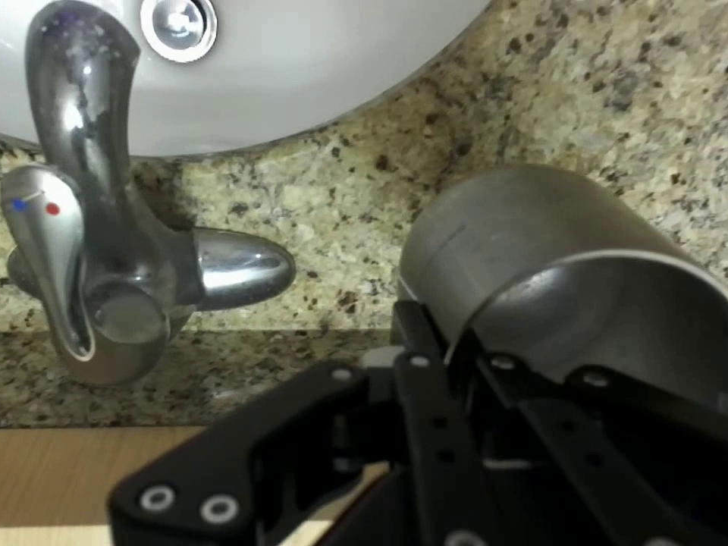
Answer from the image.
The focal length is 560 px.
Operator: Compute the depth of the spot at [40, 35] in camera coordinates. A rough figure will do. Don't use digits.
Robot: eight inches
Operator: From the camera, how far is the spot at [393, 68]? A rough figure will do. Don't use digits.
Robot: eleven inches
Operator: Which one's further back, the spot at [10, 119] or the spot at [40, 249]?
Robot: the spot at [10, 119]
Operator: What distance is the spot at [509, 36] from the camera at? A rough figure will do. Don't use digits.
Robot: eleven inches
Operator: At what distance from the camera does the spot at [502, 390] appear? A rough figure will do. Don't use digits.
Robot: five inches
Operator: Less than 20 inches between the lens and the spot at [369, 222]? Answer yes or no.
Robot: yes
Operator: How far from the spot at [393, 68] is the spot at [40, 249]? A rough figure will do. Don't use digits.
Robot: eight inches
